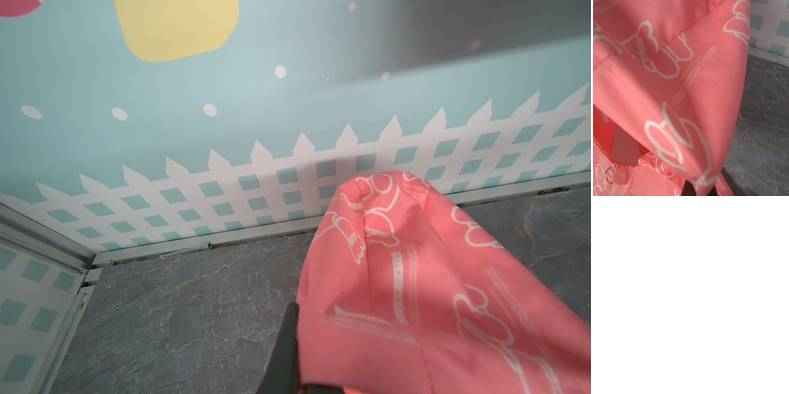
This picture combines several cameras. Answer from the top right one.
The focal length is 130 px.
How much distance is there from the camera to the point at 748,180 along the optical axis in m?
0.202

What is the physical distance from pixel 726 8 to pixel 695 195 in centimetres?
14.0

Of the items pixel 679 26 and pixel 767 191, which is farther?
pixel 767 191

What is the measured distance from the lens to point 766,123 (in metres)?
0.229

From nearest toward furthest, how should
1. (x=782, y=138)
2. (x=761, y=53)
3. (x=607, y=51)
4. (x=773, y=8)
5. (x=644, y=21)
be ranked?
(x=607, y=51), (x=644, y=21), (x=782, y=138), (x=773, y=8), (x=761, y=53)

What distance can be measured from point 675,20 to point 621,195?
0.269 metres

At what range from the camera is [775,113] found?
0.232m

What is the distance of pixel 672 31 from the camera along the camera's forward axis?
108 millimetres

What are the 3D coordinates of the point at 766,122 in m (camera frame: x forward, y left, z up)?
(0.229, -0.135, -0.041)

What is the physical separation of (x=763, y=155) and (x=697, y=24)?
0.209m

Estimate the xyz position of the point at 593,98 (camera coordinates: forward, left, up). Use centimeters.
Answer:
(6.3, 4.5, 0.0)

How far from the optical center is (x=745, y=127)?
23.4cm

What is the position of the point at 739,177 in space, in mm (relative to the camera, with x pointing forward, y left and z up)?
(207, -79, -120)

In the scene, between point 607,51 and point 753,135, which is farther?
point 753,135

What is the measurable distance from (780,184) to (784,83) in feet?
0.550

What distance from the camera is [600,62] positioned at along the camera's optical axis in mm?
63

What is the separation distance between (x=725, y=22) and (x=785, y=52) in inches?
9.44

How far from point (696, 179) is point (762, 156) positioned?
189mm

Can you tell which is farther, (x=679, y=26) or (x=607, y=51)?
(x=679, y=26)

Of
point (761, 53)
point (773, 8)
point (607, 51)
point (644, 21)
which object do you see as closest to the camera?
point (607, 51)

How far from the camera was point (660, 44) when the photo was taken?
4.04 inches

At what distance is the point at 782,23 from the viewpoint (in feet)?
0.798

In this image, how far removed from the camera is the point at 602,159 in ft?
0.867
